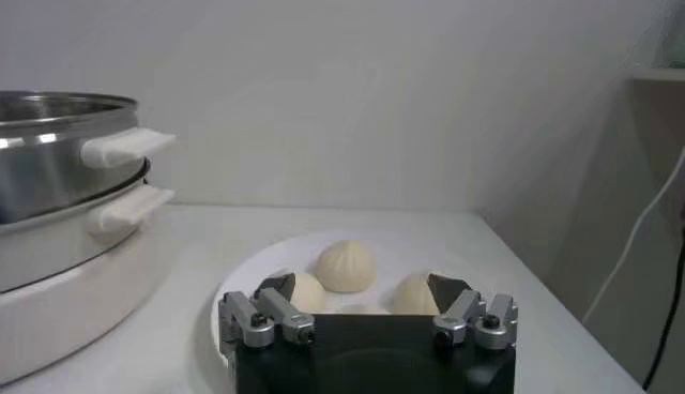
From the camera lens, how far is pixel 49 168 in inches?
10.65

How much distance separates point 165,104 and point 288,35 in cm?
24.8

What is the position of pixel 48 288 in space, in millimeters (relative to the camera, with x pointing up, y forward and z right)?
(-75, 291, -250)

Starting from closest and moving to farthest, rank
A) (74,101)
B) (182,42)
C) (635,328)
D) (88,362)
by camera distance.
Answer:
(88,362), (74,101), (182,42), (635,328)

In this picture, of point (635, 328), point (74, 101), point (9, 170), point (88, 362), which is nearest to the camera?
point (9, 170)

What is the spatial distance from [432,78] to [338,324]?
1.830 feet

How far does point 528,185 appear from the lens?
720 mm

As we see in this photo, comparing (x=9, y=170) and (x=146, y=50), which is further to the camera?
(x=146, y=50)

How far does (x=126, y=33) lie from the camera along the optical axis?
1.866 ft

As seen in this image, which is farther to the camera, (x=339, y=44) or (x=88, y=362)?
(x=339, y=44)

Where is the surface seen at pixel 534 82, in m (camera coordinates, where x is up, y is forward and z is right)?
(0.211, 0.637, 0.344)

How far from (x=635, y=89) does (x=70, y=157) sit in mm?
870

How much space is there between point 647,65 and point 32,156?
0.90m

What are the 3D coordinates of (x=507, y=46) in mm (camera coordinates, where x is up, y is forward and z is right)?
(265, 609, 282)

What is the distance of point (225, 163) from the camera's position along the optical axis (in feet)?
2.18

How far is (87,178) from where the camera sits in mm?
299

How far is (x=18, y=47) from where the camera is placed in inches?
22.54

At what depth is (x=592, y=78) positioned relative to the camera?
639 millimetres

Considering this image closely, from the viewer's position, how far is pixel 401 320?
0.16m

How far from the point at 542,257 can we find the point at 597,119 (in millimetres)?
315

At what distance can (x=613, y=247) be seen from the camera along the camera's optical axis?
79.8 cm

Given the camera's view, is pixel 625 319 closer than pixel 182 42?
No

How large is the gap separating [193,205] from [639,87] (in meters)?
0.88
